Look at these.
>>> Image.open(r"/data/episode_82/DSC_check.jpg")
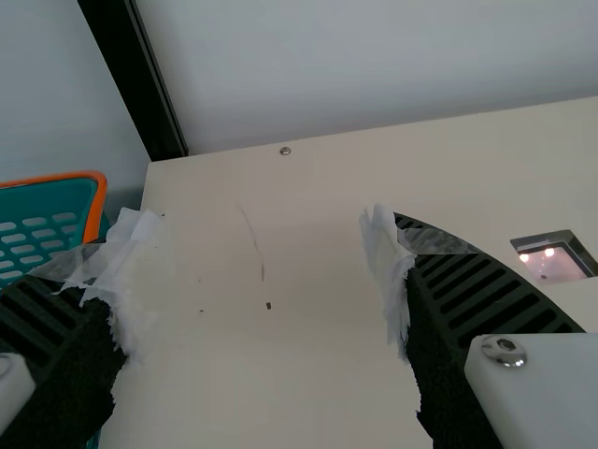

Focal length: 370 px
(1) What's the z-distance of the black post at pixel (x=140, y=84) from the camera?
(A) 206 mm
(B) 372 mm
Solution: (B) 372 mm
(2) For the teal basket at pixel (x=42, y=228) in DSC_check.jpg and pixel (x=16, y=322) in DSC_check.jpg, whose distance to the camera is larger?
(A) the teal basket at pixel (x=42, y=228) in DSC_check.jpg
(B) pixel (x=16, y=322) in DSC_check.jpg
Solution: (A) the teal basket at pixel (x=42, y=228) in DSC_check.jpg
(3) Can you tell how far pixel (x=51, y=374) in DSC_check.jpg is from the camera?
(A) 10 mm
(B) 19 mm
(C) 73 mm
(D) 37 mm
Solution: (C) 73 mm
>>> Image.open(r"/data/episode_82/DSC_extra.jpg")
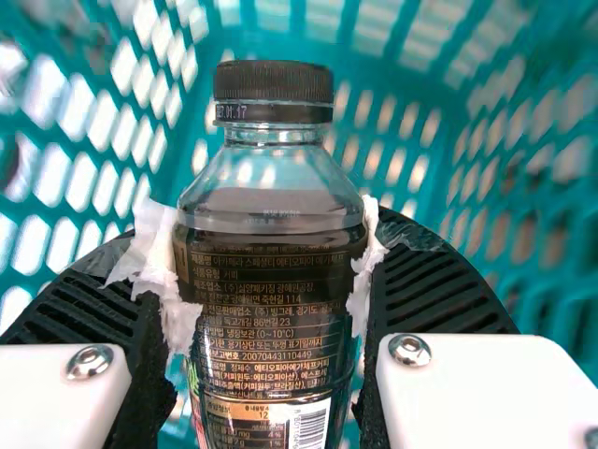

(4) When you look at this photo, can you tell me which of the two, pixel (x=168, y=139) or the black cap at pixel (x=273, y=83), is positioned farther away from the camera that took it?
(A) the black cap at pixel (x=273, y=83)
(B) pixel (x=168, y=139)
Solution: (B) pixel (x=168, y=139)
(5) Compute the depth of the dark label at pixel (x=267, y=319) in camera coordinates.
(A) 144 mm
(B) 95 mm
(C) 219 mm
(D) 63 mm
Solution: (B) 95 mm
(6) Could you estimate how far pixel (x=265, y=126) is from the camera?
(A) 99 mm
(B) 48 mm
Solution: (A) 99 mm
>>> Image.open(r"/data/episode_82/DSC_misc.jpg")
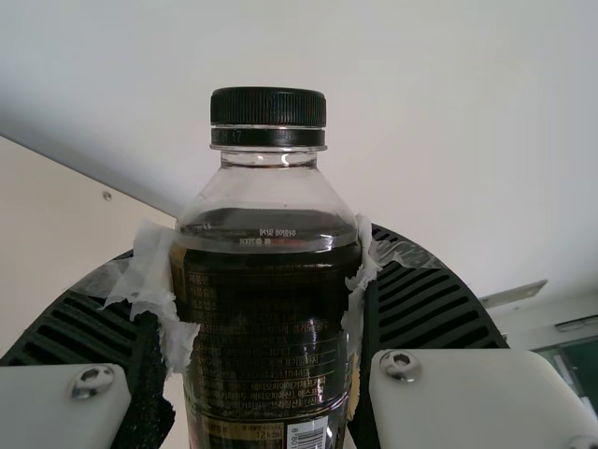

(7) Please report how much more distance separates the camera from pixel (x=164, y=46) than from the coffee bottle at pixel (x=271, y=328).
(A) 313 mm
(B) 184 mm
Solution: (A) 313 mm
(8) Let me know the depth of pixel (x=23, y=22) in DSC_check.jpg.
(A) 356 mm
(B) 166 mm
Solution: (A) 356 mm
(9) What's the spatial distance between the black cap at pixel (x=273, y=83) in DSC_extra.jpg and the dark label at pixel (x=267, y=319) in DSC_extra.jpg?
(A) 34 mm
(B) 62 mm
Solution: (B) 62 mm
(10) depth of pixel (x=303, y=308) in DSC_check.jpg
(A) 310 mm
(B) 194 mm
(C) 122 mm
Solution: (A) 310 mm
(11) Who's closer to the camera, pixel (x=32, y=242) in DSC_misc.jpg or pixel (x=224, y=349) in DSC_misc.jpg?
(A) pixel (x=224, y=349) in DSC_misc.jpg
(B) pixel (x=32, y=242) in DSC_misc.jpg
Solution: (A) pixel (x=224, y=349) in DSC_misc.jpg
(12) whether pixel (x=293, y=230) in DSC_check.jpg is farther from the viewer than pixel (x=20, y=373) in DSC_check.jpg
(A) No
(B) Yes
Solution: (B) Yes
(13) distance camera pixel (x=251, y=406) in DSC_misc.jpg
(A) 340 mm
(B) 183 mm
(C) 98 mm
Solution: (C) 98 mm
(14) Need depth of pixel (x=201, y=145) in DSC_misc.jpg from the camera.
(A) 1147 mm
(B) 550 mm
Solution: (B) 550 mm
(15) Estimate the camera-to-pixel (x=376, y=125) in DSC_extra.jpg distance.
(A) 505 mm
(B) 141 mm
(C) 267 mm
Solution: (C) 267 mm
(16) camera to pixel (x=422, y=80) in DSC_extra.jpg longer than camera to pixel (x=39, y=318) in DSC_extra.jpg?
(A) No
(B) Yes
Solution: (B) Yes
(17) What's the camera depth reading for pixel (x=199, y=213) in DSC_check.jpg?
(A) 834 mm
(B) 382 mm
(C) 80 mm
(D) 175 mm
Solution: (B) 382 mm
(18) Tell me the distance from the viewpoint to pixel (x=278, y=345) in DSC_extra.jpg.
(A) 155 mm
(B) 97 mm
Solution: (B) 97 mm
